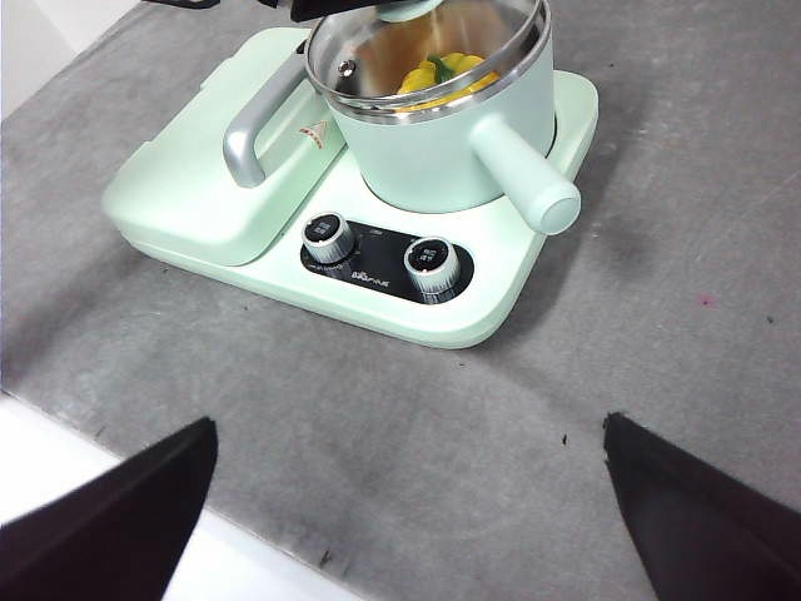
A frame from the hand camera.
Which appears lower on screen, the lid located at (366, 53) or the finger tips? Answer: The finger tips.
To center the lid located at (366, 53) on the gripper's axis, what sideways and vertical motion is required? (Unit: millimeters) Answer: Left 30 millimeters, up 88 millimeters.
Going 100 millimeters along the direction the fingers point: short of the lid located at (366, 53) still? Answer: Yes.
